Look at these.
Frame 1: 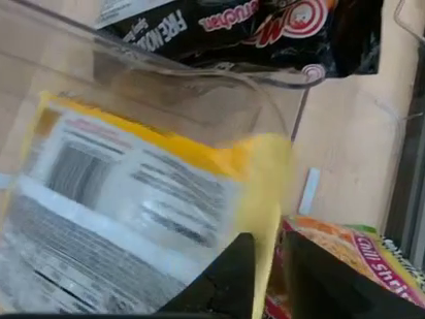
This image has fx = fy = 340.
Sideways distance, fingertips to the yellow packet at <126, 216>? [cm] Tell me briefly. 5.2 centimeters left, roughly.
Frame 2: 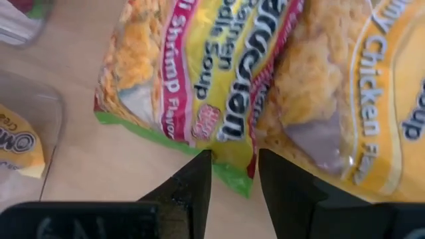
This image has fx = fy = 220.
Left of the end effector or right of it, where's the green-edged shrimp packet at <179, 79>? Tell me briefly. Hmm, left.
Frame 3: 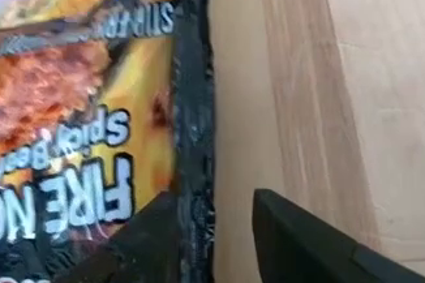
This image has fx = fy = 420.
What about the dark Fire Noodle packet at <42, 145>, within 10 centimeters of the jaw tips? Yes.
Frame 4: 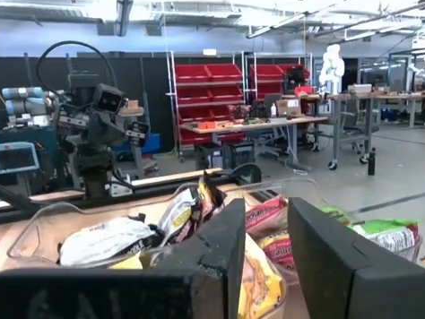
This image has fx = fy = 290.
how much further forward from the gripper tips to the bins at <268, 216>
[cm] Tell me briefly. Still 24.7 centimeters.
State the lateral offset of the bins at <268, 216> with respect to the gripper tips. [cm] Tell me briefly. About 3.1 centimeters right.
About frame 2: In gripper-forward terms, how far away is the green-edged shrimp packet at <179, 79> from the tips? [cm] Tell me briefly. 1.1 centimeters ahead.
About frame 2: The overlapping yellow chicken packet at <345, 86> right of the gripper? Yes.
